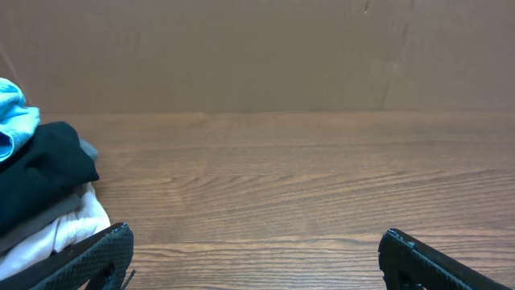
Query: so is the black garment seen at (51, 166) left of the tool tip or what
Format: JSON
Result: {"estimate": true}
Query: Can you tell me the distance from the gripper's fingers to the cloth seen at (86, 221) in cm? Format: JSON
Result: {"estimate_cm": 27.2}
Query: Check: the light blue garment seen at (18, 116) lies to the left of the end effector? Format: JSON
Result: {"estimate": true}
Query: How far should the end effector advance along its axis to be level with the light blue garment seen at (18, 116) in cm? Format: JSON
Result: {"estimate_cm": 21.0}
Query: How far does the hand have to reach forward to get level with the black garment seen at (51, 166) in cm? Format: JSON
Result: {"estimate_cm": 13.7}
